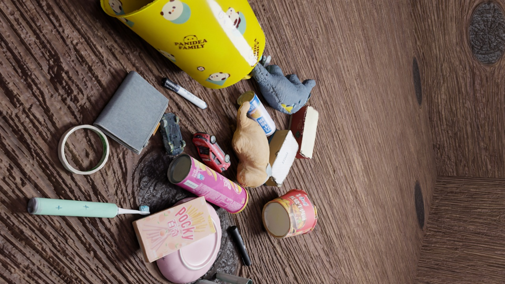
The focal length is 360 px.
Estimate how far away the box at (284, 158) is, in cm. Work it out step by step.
Edge pixels: (284, 130), (280, 186)
True size parallel to the image plane ~ 17.0 cm
Size in pixels = sqrt((284 - 280)**2 + (186 - 130)**2) = 56 px
Depth = focal length * true size / size in pixels = 360 * 17.0 / 56 = 109.3 cm
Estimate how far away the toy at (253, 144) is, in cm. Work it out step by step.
Edge pixels: (244, 101), (256, 187)
True size parallel to the image plane ~ 22.7 cm
Size in pixels = sqrt((256 - 244)**2 + (187 - 101)**2) = 87 px
Depth = focal length * true size / size in pixels = 360 * 22.7 / 87 = 93.9 cm
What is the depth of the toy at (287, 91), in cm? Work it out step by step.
Edge pixels: (252, 72), (310, 95)
True size parallel to the image plane ~ 18.5 cm
Size in pixels = sqrt((310 - 252)**2 + (95 - 72)**2) = 62 px
Depth = focal length * true size / size in pixels = 360 * 18.5 / 62 = 107.4 cm
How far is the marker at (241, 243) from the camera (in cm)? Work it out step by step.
Edge pixels: (231, 226), (250, 265)
True size parallel to the image plane ~ 11.6 cm
Size in pixels = sqrt((250 - 231)**2 + (265 - 226)**2) = 43 px
Depth = focal length * true size / size in pixels = 360 * 11.6 / 43 = 97.1 cm
